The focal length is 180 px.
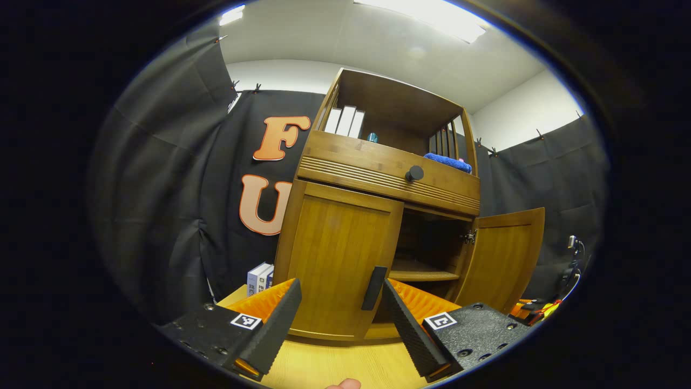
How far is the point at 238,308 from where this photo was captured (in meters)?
0.08

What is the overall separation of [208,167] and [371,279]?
889mm

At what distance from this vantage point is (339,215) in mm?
372

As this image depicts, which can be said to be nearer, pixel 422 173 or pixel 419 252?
pixel 422 173

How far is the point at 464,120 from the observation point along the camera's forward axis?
0.52 metres

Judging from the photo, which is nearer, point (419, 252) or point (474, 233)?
point (474, 233)

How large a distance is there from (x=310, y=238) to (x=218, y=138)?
0.82 meters

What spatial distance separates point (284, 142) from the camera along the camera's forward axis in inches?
29.31

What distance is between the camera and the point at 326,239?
36.4 centimetres

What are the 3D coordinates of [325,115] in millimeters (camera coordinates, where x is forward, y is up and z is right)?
(473, 285, -57)

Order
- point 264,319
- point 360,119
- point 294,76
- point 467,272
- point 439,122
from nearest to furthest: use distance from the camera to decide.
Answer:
point 264,319 → point 467,272 → point 360,119 → point 439,122 → point 294,76

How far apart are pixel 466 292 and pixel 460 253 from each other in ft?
0.48

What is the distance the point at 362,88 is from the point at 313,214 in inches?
24.72

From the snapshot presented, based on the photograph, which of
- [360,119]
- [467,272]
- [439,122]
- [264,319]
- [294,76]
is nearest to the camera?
[264,319]

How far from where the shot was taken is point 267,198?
0.70 m

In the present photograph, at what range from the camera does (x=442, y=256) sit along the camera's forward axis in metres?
0.50

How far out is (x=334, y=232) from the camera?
14.49 inches

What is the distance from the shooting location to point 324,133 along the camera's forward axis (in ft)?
1.31

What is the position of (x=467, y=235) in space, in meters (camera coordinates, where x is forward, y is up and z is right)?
(0.420, -0.134, 0.380)

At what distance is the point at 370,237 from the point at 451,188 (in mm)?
275

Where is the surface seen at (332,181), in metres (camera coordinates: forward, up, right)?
(0.374, 0.040, -0.024)

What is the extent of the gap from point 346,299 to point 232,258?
24.83 inches

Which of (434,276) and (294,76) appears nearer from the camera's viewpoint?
(434,276)
